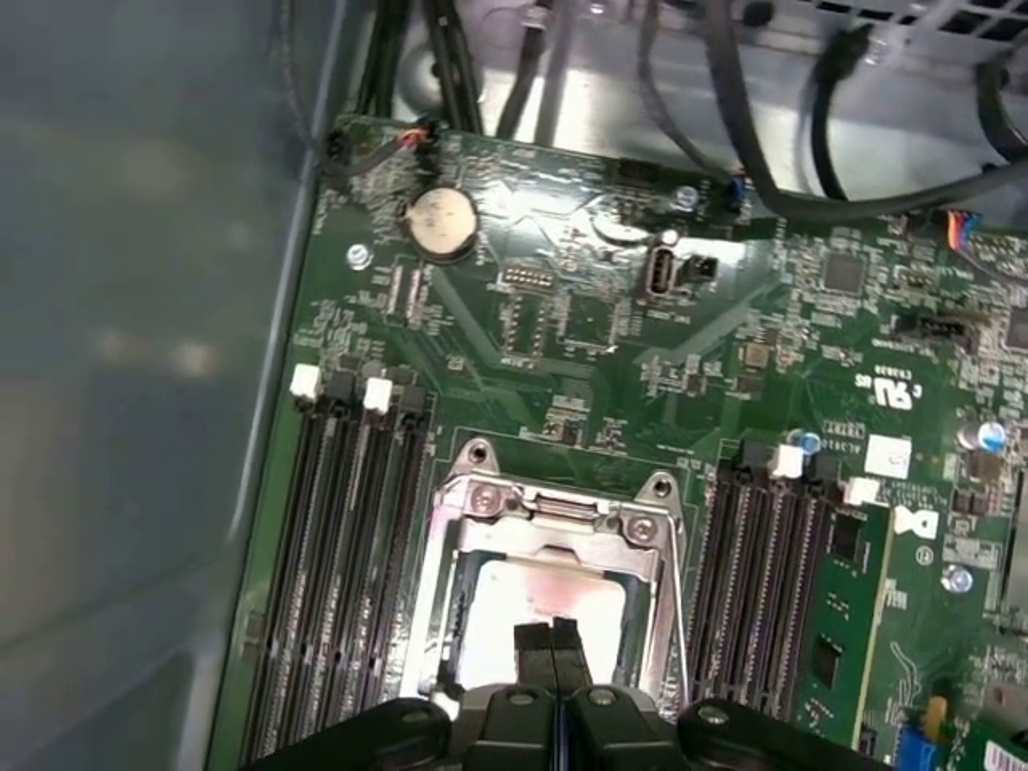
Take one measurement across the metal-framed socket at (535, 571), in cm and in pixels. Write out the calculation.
Real span ≈ 7.6 cm
Edge pixels: (421, 573), (680, 569)
Span in pixels = √((680 - 421)² + (573 - 569)²) = 259 px
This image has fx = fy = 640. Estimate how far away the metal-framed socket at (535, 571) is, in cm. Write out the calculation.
Distance from the camera = focal length · real span / span in pixels = 640 · 7.6 / 259 = 18.8 cm
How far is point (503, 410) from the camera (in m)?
0.192
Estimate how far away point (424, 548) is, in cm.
18.8
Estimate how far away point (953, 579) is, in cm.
18.8
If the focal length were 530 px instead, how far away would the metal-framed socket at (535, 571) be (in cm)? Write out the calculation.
Distance from the camera = focal length · real span / span in pixels = 530 · 7.6 / 259 = 15.6 cm
